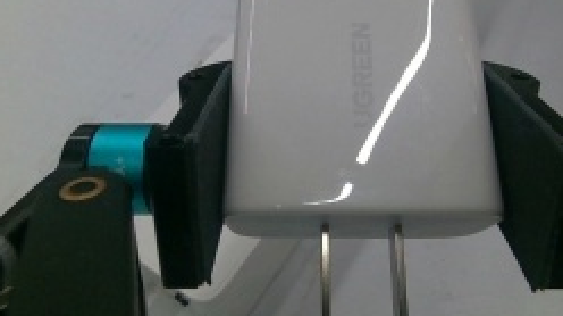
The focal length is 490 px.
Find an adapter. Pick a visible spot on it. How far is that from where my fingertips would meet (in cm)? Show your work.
Where the fingertips would meet: at (351, 128), depth ≈ 11.4 cm
Adapter: at (364, 158), depth ≈ 8.8 cm
Forward = object depth - fingertip depth = 8.8 - 11.4 = -2.6 cm
Right of the fingertips ≈ 0.0 cm
Down from the fingertips ≈ 0.4 cm
Straight-line distance = √(forward² + right² + down²) = √((-2.6)² + 0.0² + 0.4²) = 2.6 cm
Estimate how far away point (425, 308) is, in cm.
18.5
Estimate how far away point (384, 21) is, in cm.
9.9
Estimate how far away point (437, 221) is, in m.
0.09
